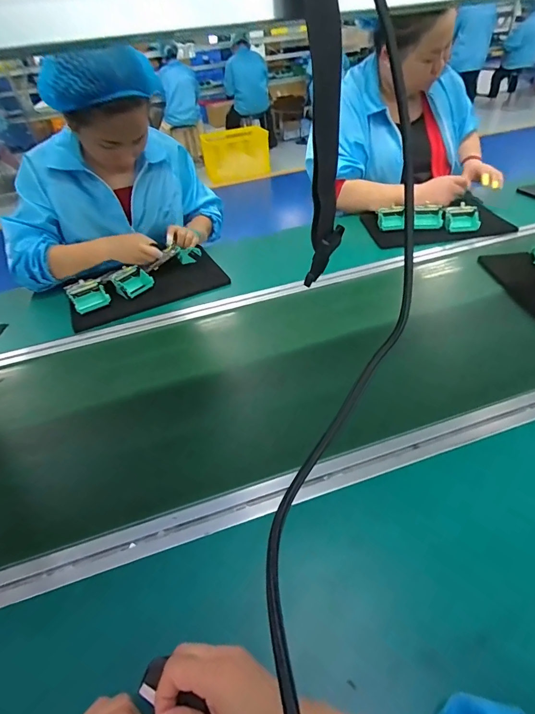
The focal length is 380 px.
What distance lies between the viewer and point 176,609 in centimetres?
40.1

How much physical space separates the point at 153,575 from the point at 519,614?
37.8 cm

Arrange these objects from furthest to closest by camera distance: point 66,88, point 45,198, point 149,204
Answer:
1. point 149,204
2. point 45,198
3. point 66,88

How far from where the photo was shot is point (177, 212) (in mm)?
1059

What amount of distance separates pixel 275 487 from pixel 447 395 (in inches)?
21.16

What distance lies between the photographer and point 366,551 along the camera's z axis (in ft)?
1.471

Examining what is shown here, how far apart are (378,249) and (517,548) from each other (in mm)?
716

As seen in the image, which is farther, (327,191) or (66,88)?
(66,88)

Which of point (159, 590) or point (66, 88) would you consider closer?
point (159, 590)

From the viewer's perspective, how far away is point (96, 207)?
0.959 metres

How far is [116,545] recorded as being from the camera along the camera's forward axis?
437mm

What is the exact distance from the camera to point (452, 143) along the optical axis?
1.173 m

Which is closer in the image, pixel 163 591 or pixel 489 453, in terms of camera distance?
pixel 163 591

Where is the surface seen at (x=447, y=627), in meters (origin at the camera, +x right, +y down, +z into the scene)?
(0.192, 0.289, 0.401)

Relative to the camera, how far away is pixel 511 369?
785 mm

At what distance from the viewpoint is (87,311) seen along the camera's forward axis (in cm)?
79.2

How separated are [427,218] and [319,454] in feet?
3.127

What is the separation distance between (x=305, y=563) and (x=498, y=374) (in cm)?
60.4

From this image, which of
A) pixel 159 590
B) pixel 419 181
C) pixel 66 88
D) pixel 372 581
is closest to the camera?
pixel 159 590

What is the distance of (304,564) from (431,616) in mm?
145

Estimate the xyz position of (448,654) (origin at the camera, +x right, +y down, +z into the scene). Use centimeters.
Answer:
(18.8, 30.9, 39.0)

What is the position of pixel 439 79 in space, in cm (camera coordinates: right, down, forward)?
(51.0, -82.5, 111.6)

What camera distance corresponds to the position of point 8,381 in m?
0.682
